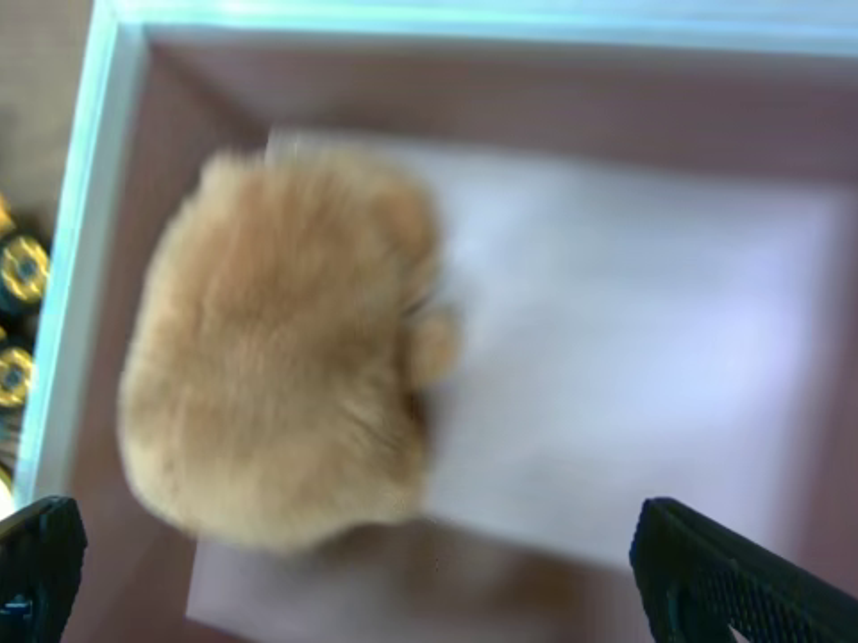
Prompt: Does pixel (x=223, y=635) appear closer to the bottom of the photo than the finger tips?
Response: yes

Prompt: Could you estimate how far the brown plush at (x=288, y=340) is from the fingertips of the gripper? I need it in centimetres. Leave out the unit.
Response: 4.9

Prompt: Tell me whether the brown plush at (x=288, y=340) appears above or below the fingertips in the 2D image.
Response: above

